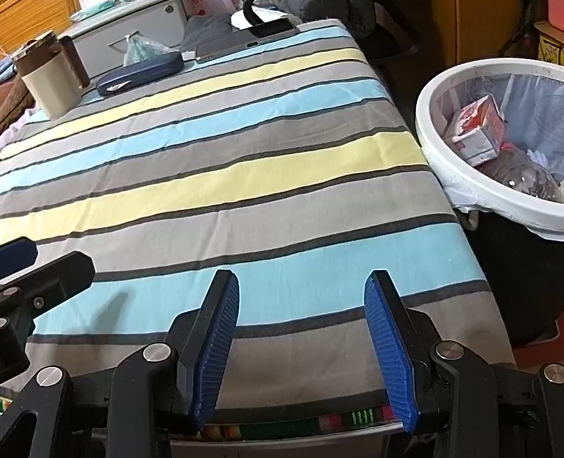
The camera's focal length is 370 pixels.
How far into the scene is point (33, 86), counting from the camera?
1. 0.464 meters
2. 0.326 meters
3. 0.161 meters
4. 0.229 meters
1

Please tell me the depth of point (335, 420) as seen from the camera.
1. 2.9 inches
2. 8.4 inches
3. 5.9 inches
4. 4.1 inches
3

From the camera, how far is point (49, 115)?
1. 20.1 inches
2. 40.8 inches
1

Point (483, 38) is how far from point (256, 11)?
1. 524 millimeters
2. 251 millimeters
1

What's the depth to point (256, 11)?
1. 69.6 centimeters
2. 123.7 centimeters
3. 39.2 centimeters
1

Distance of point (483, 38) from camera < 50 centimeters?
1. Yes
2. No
2

